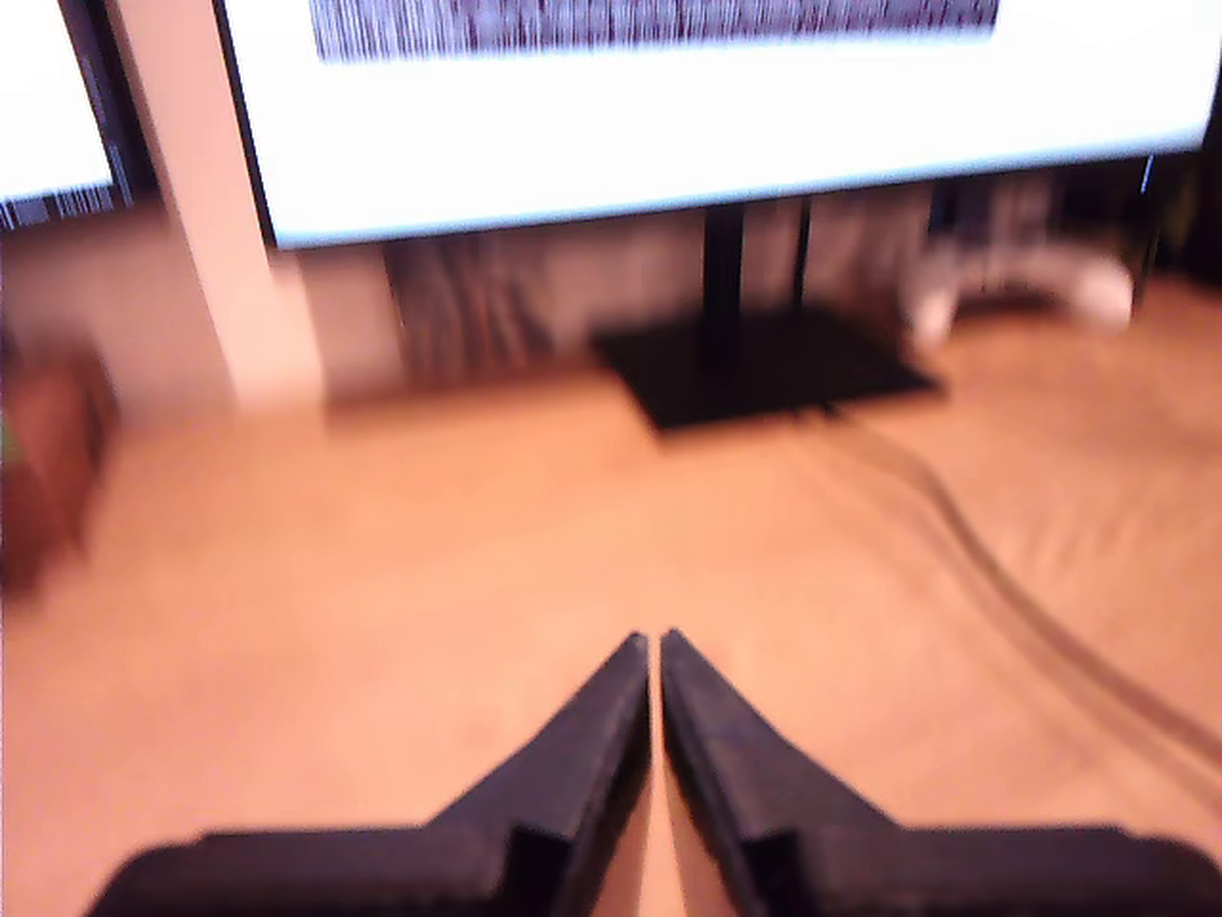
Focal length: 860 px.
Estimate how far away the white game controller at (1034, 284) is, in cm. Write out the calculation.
True size ~ 15.4 cm
Endpoints: (899, 297), (1131, 276)
Size in pixels = sqrt((1131 - 899)**2 + (297 - 276)**2) = 233 px
Distance from the camera = focal length * true size / size in pixels = 860 * 15.4 / 233 = 56.8 cm
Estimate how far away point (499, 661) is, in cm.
31.9
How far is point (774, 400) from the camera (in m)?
0.497
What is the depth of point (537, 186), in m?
0.428
